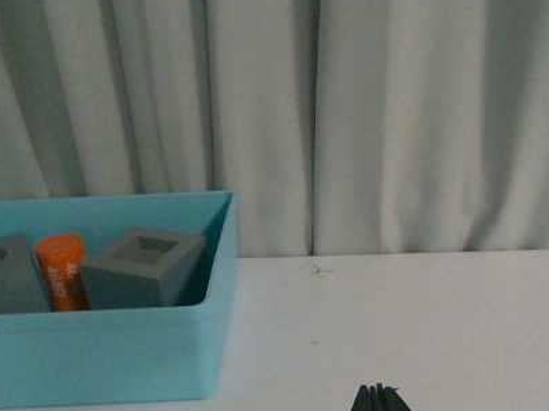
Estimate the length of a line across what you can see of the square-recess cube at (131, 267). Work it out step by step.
Physical span ≈ 11.2 cm
Edge pixels: (81, 270), (201, 263)
Apparent span = √((201 − 81)² + (270 − 263)²) = 120 px
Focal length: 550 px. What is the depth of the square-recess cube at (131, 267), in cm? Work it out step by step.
Depth = focal length × physical span ÷ apparent span = 550 × 11.2 ÷ 120 = 51.3 cm
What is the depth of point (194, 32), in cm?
54.5
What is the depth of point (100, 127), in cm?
58.7
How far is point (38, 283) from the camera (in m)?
0.524
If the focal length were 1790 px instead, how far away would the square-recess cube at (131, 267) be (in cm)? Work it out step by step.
Depth = focal length × physical span ÷ apparent span = 1790 × 11.2 ÷ 120 = 167.1 cm
